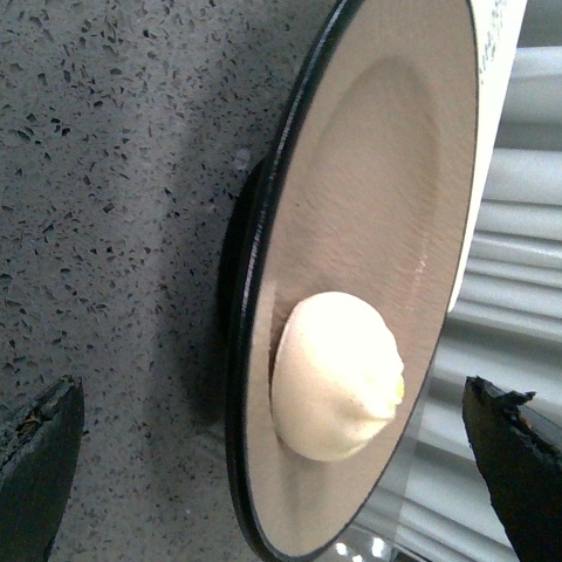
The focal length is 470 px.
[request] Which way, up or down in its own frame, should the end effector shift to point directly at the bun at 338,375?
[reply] Down.
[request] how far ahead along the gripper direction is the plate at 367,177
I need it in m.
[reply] Around 0.126 meters.
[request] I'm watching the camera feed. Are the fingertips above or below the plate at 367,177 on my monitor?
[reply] Below.
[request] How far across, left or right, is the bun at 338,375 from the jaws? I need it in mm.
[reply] Right by 26 millimeters.
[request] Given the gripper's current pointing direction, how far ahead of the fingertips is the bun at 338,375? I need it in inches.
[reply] Around 1.3 inches.
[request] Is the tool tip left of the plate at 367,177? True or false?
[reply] True.
